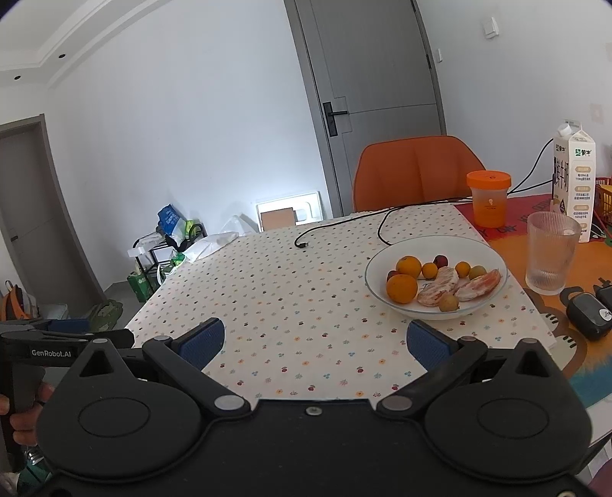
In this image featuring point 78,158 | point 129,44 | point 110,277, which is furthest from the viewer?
point 110,277

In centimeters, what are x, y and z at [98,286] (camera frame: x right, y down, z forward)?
(-219.2, 34.8, 228.3)

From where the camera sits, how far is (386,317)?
0.37 m

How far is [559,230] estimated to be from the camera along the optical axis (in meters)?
0.31

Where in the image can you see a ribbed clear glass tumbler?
(551,252)

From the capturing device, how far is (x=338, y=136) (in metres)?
1.78

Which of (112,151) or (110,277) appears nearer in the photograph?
(112,151)

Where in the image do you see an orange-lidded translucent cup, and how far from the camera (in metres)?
(489,199), 0.499 metres

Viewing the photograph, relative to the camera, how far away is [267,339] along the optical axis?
37.7 cm

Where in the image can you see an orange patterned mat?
(555,344)

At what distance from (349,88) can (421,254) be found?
159.5cm

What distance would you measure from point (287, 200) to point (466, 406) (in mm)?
1993

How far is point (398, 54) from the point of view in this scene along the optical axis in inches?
58.88

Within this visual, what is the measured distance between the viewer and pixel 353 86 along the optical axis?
5.331 feet

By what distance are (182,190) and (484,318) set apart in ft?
7.21

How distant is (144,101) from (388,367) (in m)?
2.41

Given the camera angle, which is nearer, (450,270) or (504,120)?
(450,270)

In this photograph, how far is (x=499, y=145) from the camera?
41.91 inches

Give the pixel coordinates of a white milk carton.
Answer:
[575,176]

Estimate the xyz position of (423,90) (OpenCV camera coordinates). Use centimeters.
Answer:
(73.0, -108.7, 159.0)

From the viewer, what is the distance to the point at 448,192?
2.877 feet

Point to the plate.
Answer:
[475,303]
